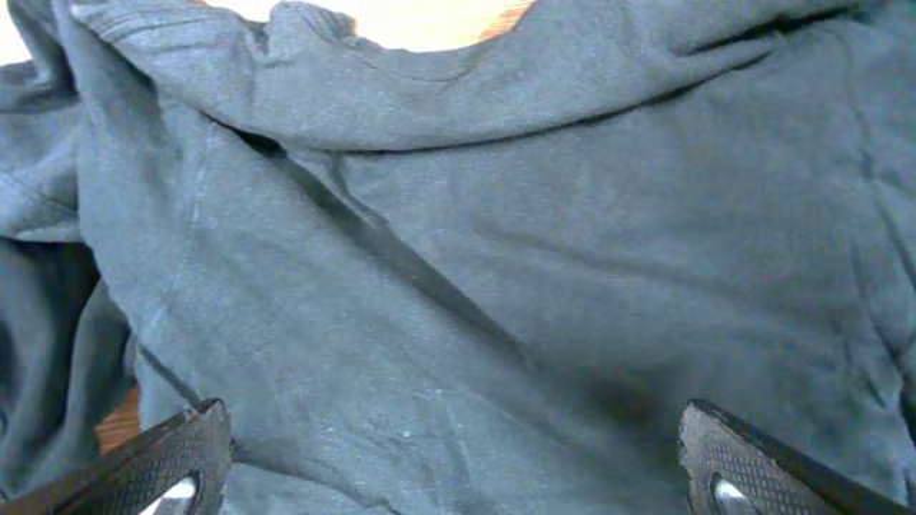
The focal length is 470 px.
Is the gripper going to be short of the fabric seen at (463,251) even after moving 11 inches in the direction it points? Return a boolean.
=> False
